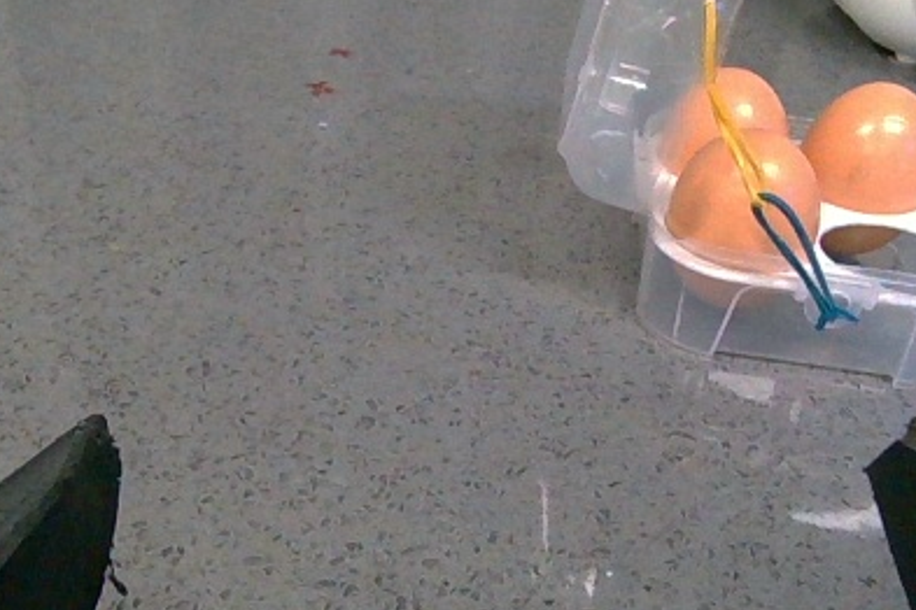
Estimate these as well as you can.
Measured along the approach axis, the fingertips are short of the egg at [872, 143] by 19.2cm.
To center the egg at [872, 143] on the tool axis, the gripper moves 13.5cm to the right and 4.5cm down.
